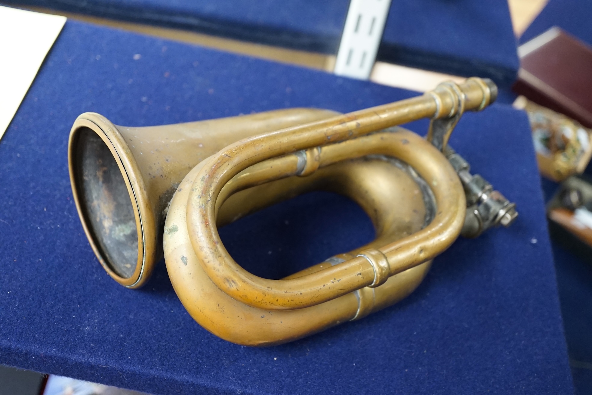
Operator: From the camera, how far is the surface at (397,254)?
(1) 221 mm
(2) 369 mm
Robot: 2
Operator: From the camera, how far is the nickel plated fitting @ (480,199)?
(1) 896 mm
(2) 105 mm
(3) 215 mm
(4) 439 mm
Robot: 4
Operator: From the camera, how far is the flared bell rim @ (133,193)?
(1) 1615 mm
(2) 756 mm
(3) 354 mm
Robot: 3
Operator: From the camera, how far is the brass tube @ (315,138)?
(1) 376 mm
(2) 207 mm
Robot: 1
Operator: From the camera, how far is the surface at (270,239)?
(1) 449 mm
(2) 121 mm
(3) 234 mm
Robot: 1
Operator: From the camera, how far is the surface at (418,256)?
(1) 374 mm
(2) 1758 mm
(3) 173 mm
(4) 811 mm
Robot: 1
